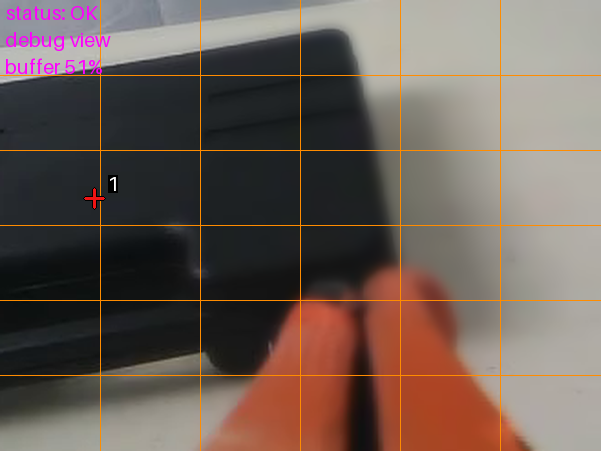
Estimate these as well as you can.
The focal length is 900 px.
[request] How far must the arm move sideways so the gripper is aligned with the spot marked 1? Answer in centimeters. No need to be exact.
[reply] 12 centimeters to the left
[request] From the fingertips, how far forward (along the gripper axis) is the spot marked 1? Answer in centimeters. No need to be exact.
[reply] ~26 centimeters
